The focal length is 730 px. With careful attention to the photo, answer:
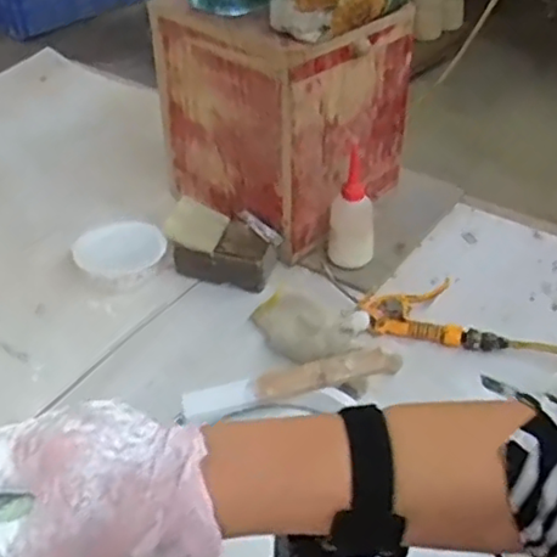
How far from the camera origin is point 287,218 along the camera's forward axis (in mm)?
958

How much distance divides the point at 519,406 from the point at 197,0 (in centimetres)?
69.6

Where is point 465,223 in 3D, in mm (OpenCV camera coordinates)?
(275, -81, 1055)

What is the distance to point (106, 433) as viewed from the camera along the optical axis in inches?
13.87

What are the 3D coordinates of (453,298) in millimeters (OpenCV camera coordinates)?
(228, 27, 948)

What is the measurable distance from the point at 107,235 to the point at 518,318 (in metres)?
0.544

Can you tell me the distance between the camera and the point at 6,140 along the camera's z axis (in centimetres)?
133.1

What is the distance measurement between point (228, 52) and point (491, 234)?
45.8 centimetres

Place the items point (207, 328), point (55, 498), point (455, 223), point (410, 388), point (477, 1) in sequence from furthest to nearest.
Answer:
point (477, 1) > point (455, 223) > point (207, 328) > point (410, 388) > point (55, 498)

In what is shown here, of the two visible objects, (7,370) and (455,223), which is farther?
(455,223)

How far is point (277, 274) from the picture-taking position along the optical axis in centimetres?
102.2

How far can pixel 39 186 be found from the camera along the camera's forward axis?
4.068 ft

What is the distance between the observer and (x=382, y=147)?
3.431 ft

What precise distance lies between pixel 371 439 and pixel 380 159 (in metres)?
0.727

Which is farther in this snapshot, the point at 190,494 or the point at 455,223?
the point at 455,223

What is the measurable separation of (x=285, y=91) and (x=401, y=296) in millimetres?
296

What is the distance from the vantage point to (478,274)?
0.989 meters

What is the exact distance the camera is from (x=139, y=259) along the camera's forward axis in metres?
0.969

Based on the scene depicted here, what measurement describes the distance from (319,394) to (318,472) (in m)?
0.376

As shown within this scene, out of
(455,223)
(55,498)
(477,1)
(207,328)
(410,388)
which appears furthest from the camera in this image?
(477,1)

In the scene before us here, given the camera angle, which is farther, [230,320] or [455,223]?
[455,223]

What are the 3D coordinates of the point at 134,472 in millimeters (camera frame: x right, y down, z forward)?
(-63, 86, 343)

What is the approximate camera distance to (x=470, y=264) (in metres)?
1.006
